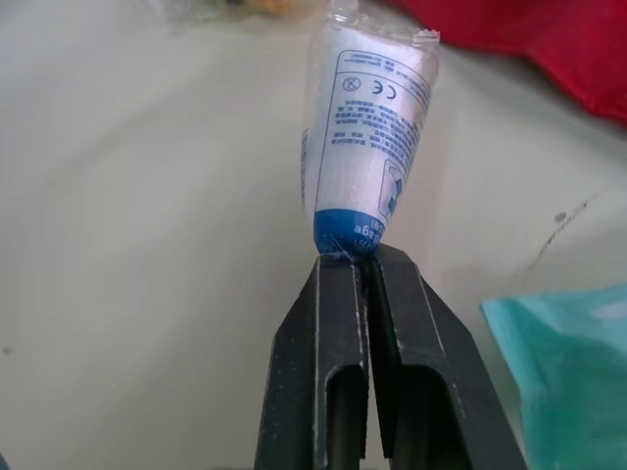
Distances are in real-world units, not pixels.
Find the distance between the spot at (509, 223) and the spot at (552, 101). About 5.4 cm.
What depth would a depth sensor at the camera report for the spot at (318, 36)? About 12.0 cm.
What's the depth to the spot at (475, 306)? About 10.8 cm.
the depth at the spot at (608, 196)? About 12.0 cm.
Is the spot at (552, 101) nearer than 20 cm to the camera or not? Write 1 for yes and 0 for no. 1
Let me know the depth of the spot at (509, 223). About 11.9 cm.
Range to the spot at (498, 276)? About 11.2 cm.
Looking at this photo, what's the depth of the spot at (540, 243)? About 11.6 cm.
